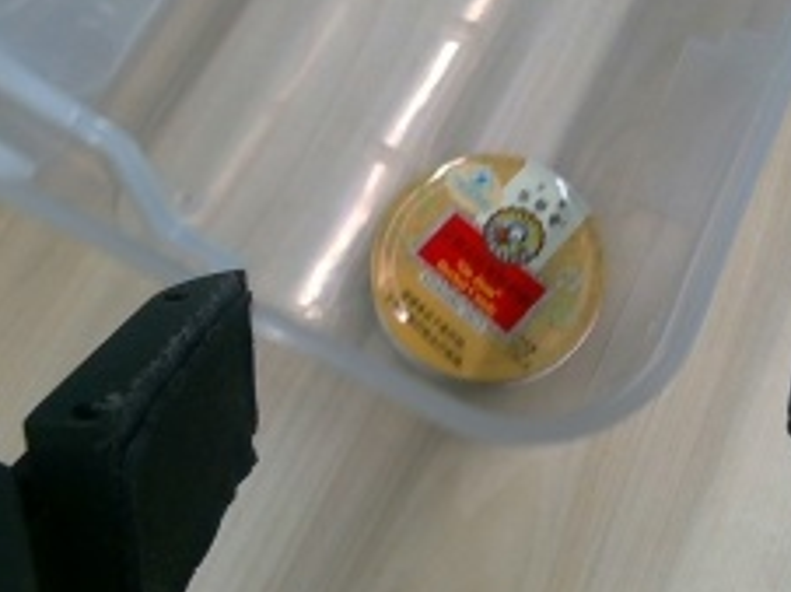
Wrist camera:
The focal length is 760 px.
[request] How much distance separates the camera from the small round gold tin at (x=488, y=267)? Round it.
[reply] 22 centimetres
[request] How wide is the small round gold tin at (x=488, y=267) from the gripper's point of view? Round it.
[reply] 7 centimetres
